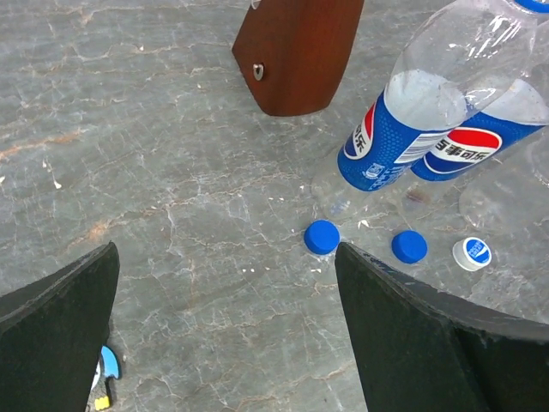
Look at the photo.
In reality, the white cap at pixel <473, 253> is 0.033 m wide.
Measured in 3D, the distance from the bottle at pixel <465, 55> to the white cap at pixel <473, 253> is 0.227 m.
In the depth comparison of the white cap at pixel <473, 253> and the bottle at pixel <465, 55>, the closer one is the bottle.
